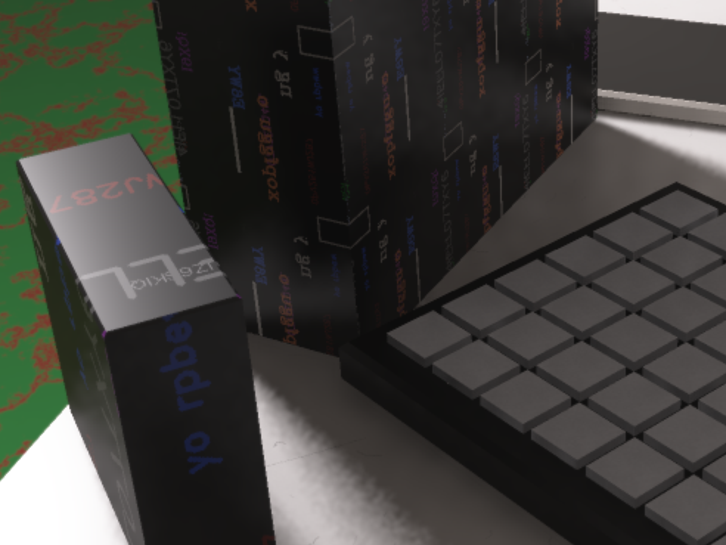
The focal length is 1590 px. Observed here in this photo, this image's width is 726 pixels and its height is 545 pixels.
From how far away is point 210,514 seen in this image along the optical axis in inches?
13.96

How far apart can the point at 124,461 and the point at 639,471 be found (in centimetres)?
11.8

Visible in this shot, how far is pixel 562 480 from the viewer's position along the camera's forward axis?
37.1cm

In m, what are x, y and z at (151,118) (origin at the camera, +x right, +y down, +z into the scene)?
(-0.302, -0.219, 2.290)

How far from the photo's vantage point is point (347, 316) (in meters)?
0.434

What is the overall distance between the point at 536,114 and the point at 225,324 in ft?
0.674

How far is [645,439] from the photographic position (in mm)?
379

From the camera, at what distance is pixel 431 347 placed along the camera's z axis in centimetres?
41.6

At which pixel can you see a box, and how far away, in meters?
(152, 368), 0.330 meters

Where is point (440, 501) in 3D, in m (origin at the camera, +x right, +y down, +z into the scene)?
(0.019, 0.056, 0.389)

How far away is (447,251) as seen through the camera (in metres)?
0.474

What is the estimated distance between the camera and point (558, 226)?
497 millimetres

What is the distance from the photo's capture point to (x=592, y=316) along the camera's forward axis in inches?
16.63
